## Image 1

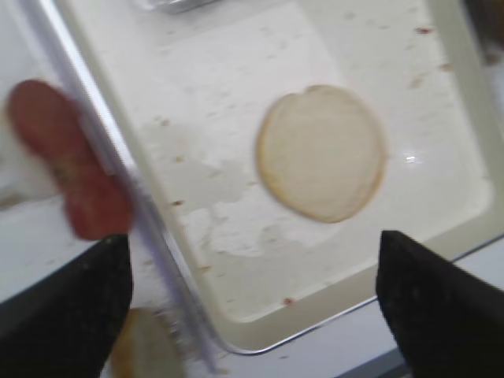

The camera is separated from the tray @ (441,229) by 0.297 m.
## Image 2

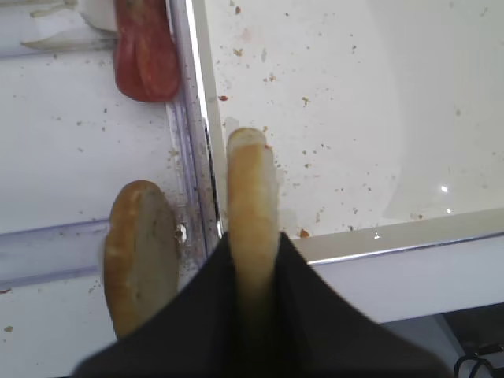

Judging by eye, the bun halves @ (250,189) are 0.099 m from the camera.
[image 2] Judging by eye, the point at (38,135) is 0.236 m from the camera.
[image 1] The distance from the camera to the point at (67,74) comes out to 0.237 m.
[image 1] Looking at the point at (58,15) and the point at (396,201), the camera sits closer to the point at (58,15).
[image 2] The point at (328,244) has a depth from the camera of 0.253 m.
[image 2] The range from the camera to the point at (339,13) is 0.247 m.
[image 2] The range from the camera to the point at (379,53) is 0.253 m.
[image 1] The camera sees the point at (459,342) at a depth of 0.078 m.
